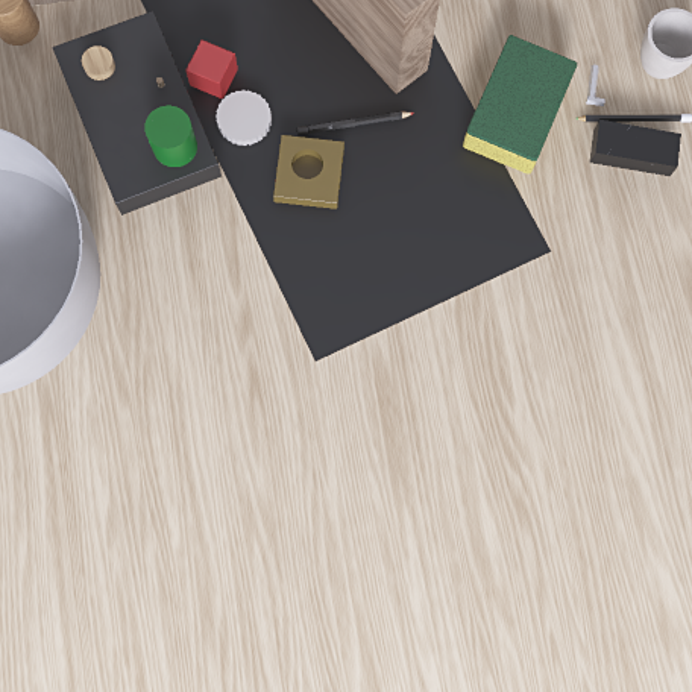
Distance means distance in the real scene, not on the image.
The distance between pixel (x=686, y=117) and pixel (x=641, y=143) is 0.068m.
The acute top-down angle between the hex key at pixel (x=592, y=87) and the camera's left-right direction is 81 deg.
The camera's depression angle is 78 deg.
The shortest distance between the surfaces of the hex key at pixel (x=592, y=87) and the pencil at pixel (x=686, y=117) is 0.009m.
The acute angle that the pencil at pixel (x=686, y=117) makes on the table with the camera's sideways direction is 1 deg.
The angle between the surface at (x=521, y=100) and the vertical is 90 deg.
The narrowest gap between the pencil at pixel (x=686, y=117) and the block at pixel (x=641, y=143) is 0.007m.
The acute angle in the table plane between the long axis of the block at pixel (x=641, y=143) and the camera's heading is 83 deg.
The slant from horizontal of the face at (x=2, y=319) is 0 deg.
